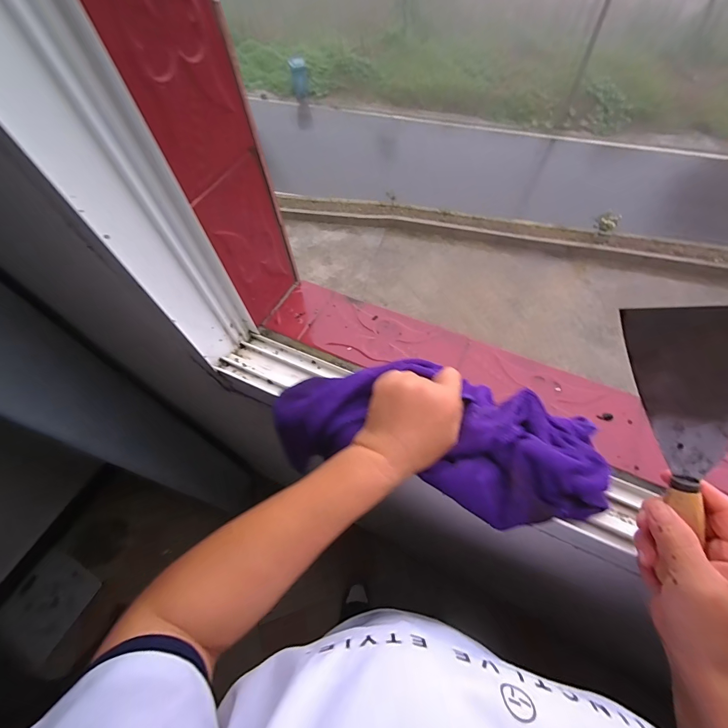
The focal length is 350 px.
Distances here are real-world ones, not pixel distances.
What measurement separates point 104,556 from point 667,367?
1.639m

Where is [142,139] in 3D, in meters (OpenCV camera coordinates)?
(-0.164, -0.166, 0.261)

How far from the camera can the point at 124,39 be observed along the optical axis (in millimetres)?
223

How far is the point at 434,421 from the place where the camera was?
0.312 m

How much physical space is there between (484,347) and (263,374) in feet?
0.905

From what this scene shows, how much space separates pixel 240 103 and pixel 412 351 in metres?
0.307

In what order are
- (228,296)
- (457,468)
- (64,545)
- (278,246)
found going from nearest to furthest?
(457,468) → (228,296) → (278,246) → (64,545)

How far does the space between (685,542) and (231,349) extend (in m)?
0.454

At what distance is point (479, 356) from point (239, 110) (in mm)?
360

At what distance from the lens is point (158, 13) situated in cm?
23.6

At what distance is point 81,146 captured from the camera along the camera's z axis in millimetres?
227

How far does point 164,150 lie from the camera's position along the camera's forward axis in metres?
0.262

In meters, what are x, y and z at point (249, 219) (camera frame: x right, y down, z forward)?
(-0.124, -0.156, 0.383)

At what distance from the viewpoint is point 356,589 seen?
114.2cm

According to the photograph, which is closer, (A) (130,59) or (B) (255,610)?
(A) (130,59)

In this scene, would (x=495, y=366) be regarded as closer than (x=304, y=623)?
Yes

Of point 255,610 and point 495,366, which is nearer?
point 255,610

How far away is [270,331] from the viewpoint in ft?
1.566

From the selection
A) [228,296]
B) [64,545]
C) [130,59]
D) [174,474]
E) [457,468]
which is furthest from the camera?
[64,545]

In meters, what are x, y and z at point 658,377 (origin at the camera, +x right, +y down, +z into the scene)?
(0.224, 0.010, 0.269)

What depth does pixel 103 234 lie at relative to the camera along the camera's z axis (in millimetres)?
259

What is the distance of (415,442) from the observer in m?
0.303

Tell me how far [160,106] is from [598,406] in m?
0.494
